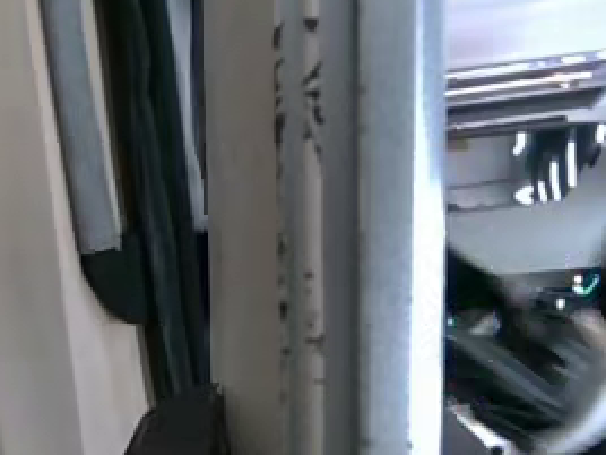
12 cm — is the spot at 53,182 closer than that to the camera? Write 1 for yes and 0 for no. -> 0
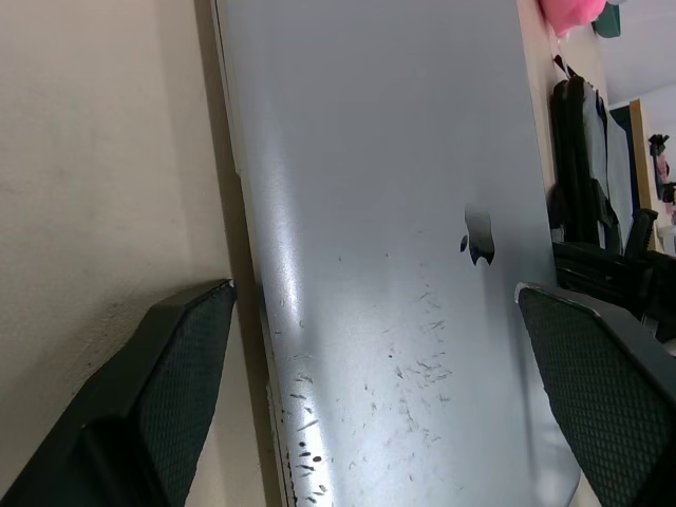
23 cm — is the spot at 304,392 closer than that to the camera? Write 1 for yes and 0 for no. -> 1
